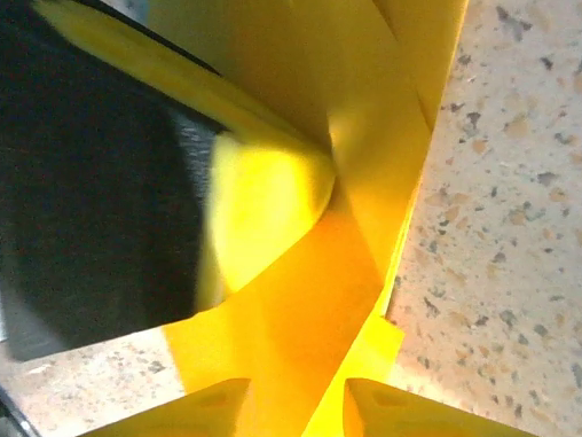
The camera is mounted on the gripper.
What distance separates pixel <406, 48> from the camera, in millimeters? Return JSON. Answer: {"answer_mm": 87}
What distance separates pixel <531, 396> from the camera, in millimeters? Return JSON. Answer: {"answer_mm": 86}
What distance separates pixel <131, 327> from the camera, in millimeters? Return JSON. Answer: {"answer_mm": 80}
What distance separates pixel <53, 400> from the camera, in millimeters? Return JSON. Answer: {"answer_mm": 236}
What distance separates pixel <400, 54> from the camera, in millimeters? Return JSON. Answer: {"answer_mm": 88}
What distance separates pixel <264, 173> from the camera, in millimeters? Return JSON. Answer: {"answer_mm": 77}
